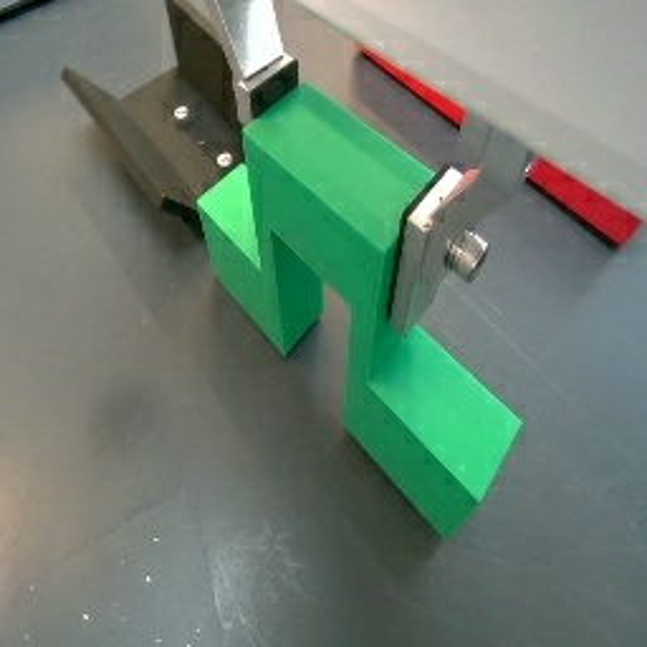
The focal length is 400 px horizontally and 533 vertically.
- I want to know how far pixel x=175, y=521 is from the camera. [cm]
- 17.8 cm
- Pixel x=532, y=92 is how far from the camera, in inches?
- 2.5 in
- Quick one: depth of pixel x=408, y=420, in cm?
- 14.9 cm
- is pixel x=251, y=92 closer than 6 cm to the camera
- nope
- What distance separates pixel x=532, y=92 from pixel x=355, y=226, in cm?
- 5.7 cm
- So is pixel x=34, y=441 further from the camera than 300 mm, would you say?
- nope
